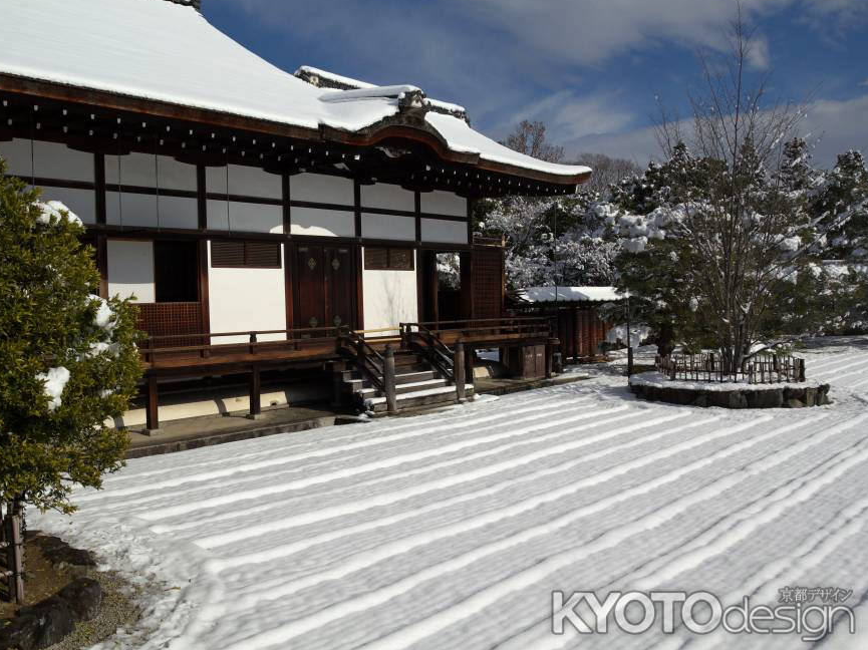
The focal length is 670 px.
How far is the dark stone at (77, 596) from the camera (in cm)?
434.4
